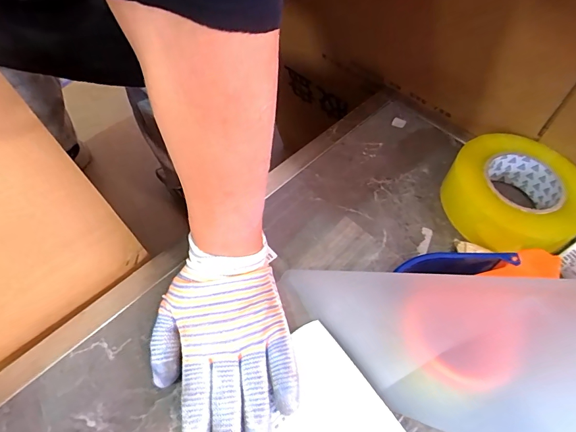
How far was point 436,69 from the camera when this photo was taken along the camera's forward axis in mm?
455

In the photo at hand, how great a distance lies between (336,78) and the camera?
2.014ft

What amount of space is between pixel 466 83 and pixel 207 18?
0.365m

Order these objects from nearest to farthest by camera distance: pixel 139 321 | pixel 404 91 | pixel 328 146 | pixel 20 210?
pixel 20 210 < pixel 139 321 < pixel 328 146 < pixel 404 91

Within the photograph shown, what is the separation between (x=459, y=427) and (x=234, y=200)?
0.240 metres

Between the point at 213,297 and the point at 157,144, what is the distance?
0.607 metres

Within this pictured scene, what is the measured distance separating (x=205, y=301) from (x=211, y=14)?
211 mm

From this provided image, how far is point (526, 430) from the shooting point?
25.8 centimetres

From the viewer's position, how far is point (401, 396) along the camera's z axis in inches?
11.19

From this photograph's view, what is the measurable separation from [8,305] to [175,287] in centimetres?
12.3

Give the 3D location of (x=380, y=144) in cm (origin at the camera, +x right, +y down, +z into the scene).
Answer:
(11.9, -9.2, 47.2)

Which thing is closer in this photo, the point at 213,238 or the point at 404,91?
the point at 213,238

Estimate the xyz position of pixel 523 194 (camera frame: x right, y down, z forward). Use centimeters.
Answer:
(28.0, -2.6, 42.7)

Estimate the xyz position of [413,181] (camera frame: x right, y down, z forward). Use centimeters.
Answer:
(15.2, -4.2, 44.2)

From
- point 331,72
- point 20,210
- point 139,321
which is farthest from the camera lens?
point 331,72

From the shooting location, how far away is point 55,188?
0.287 m

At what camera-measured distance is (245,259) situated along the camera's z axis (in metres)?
0.323

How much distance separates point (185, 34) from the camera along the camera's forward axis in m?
0.174

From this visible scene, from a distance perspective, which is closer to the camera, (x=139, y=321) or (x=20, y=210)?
(x=20, y=210)

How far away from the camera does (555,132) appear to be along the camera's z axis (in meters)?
0.478

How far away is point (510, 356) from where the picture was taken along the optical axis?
0.769ft

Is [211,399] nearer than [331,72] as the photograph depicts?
Yes

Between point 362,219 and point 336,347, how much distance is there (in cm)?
14.5
